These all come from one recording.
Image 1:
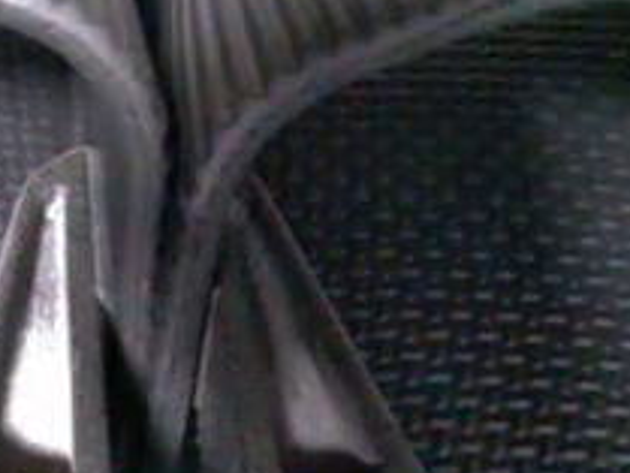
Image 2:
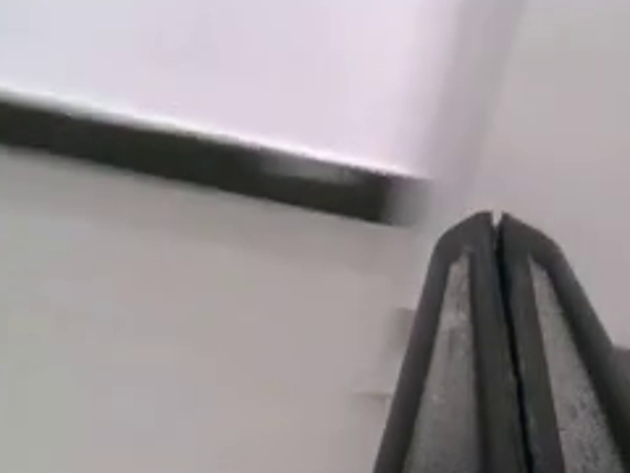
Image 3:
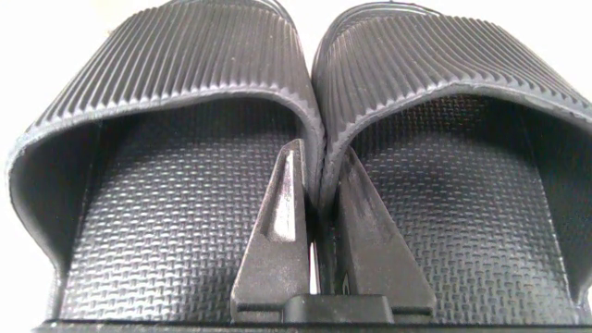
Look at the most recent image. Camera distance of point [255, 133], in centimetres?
14.6 cm, roughly.
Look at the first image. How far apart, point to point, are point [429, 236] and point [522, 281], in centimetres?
Best guess: 1.5 cm.
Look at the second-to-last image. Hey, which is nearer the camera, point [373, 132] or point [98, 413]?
The nearer one is point [98, 413].
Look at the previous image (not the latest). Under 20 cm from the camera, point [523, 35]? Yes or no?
no
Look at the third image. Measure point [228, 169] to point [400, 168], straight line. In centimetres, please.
Close to 8.4 cm.
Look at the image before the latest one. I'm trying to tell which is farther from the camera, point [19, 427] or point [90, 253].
Point [90, 253] is the more distant one.
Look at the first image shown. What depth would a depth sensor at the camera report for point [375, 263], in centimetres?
Approximately 15.3 cm.
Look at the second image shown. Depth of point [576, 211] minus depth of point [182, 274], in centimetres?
I'd say -23.1 cm.
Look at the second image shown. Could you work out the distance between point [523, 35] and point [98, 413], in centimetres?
That's roughly 45.1 cm.
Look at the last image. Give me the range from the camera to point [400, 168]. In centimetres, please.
About 14.8 cm.
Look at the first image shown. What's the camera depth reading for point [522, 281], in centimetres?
Somewhere near 15.9 cm.
